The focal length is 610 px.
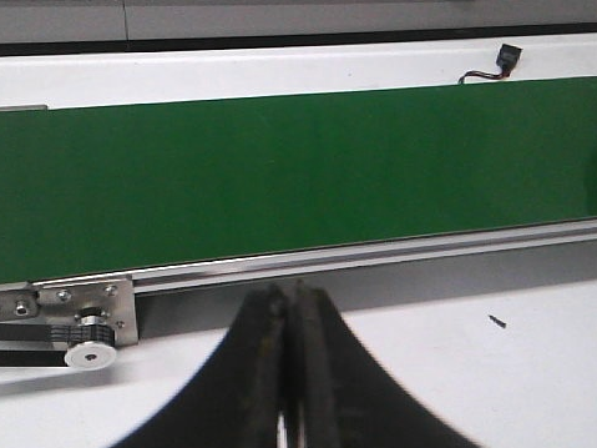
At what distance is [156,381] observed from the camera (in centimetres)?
37.1

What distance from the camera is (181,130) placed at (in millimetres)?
421

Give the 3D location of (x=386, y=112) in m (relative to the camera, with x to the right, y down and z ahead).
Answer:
(0.066, -0.083, 0.455)

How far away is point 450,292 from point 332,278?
0.084m

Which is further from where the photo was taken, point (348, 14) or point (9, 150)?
point (348, 14)

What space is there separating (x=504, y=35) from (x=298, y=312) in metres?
0.671

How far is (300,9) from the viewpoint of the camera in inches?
23.92

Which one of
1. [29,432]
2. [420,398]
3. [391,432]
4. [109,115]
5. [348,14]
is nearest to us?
[391,432]

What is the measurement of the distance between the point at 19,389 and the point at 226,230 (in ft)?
0.491

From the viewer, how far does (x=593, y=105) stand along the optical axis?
48.1 cm

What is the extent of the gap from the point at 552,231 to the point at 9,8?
489 millimetres

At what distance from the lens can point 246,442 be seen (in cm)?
6.7

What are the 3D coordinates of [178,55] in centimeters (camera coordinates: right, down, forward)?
(-11.9, -16.8, 59.9)

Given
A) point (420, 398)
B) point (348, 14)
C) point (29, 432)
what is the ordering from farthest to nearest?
point (348, 14) > point (420, 398) > point (29, 432)

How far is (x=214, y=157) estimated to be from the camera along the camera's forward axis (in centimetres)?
40.7

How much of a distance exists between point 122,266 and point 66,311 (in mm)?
41

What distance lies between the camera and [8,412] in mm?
349

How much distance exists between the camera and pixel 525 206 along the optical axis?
40.1cm

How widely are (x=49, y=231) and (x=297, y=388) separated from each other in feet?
0.962

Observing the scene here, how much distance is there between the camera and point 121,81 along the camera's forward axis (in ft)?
1.840

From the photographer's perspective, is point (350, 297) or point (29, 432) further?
point (350, 297)

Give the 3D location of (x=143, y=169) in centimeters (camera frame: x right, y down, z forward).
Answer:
(-10.0, -3.6, 39.3)

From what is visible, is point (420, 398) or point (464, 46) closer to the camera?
point (420, 398)
